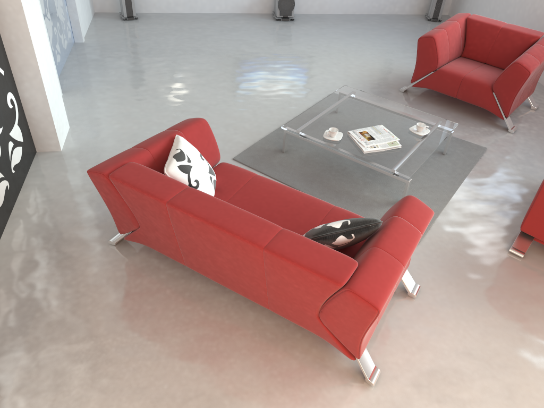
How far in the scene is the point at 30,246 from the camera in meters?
3.15

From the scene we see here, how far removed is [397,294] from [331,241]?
88 cm

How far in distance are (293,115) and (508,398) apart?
3151 millimetres

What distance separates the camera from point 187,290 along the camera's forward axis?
293 cm

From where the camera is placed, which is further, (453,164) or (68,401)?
(453,164)

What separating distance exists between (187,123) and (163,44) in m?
3.32

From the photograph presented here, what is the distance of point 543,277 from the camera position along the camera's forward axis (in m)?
3.18

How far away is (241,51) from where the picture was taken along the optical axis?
5.97 meters

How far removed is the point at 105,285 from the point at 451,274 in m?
2.24

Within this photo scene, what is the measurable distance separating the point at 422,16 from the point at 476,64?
2879 millimetres

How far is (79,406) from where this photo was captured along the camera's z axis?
232 cm

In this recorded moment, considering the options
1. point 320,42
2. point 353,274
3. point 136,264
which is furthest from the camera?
point 320,42

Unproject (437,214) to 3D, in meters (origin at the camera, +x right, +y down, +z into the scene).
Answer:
(1.28, 0.08, 3.63)

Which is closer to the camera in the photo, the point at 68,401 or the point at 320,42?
the point at 68,401

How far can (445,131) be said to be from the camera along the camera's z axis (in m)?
4.07

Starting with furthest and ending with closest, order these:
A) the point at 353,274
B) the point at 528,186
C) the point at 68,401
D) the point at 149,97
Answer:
the point at 149,97 > the point at 528,186 > the point at 68,401 > the point at 353,274

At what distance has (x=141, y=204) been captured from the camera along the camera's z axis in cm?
259

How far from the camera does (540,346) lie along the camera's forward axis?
2.75m

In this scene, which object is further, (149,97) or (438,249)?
(149,97)

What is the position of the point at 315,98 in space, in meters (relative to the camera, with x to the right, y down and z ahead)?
(0.47, -1.13, 5.06)

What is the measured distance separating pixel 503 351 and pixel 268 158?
231cm

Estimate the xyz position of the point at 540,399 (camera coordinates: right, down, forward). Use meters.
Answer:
(1.42, 1.03, 2.49)

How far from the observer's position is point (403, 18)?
7.39m
